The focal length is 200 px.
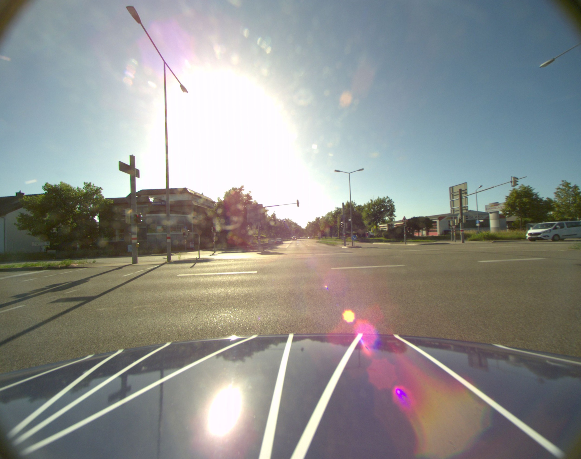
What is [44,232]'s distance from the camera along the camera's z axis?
2713 cm

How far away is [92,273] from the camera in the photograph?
9.42m

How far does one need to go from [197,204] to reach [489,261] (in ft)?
141

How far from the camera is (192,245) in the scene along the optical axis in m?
31.7

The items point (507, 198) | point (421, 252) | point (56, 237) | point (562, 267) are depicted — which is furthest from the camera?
point (507, 198)

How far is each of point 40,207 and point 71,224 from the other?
4897 millimetres

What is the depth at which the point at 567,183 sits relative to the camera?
33820 millimetres

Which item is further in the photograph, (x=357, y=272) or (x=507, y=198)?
(x=507, y=198)

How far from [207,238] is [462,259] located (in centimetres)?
4505

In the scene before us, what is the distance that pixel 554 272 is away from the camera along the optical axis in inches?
279

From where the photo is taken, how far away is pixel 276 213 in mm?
67927

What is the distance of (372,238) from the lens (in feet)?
167

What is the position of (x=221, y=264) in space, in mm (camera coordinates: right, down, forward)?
(-3741, 1771, 10929)

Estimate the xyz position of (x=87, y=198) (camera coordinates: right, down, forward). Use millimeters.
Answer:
(-29957, -4895, 29958)

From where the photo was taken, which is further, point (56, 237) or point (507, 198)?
point (507, 198)

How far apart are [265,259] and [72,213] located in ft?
111

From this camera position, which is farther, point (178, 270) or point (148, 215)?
point (148, 215)

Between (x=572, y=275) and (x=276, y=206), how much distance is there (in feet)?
72.2

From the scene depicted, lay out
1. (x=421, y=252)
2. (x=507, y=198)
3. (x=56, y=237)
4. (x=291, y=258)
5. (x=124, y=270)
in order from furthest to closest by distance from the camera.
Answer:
(x=507, y=198), (x=56, y=237), (x=421, y=252), (x=291, y=258), (x=124, y=270)

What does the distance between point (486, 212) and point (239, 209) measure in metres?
55.4

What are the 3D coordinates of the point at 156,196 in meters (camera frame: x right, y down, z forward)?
(-28.19, -7.29, 42.59)

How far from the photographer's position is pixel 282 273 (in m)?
8.03

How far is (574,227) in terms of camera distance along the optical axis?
2016cm
